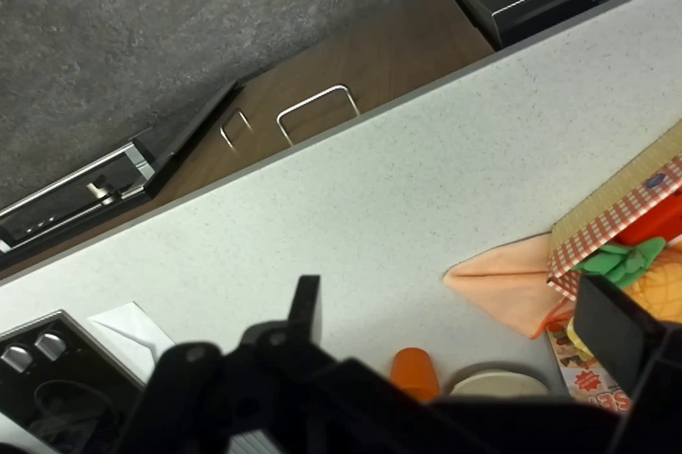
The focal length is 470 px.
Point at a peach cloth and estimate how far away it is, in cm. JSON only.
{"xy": [506, 276], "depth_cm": 60.7}
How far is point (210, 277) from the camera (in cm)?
65.2
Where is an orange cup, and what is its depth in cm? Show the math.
Location: (413, 370)
Edges: (393, 356), (439, 389)
Size in pixels = √((439 − 393)² + (389 − 356)²) = 57 px
Physical size ≈ 8.5 cm
Depth = focal length × physical size / size in pixels = 470 × 8.5 / 57 = 70.1 cm
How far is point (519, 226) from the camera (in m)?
0.566
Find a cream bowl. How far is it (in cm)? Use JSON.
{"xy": [500, 385], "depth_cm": 71.4}
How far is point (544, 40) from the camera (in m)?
0.442
